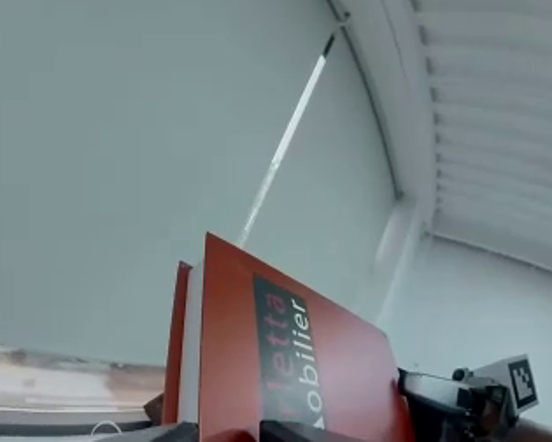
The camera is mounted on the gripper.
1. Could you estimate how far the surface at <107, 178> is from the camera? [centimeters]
55.7
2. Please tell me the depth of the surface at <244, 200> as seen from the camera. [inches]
37.1
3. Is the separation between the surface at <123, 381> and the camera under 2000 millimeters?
Yes
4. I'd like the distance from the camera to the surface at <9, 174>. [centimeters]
38.1
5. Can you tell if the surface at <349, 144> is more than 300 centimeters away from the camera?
No
